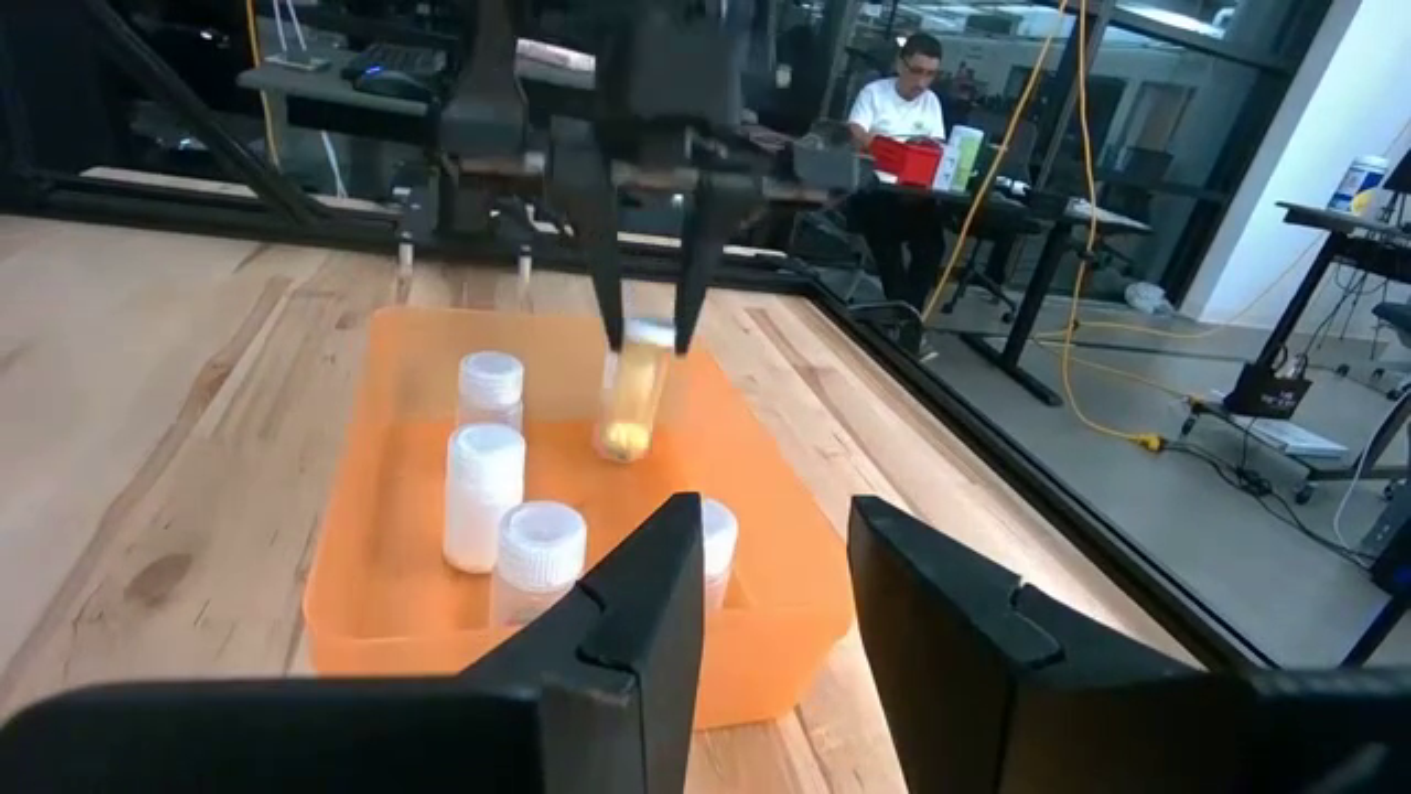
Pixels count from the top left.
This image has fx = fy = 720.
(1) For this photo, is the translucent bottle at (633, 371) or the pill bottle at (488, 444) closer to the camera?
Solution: pill bottle
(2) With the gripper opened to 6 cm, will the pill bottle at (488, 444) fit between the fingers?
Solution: yes
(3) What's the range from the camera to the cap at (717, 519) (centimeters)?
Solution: 28.4
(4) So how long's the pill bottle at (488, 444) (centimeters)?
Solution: 6.7
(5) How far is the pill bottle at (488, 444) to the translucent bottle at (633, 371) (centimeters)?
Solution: 8.2
